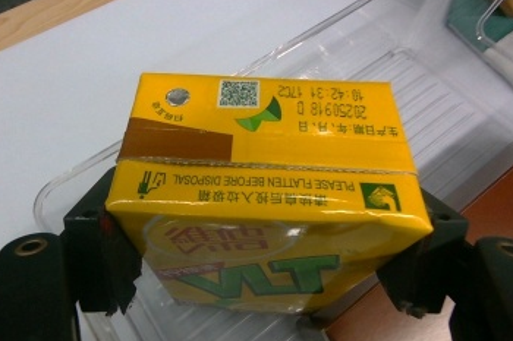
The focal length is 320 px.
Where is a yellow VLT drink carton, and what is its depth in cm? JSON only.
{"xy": [266, 204], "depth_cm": 6.8}
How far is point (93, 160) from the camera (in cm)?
21.3
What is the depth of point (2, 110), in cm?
23.7
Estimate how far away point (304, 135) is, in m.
0.076
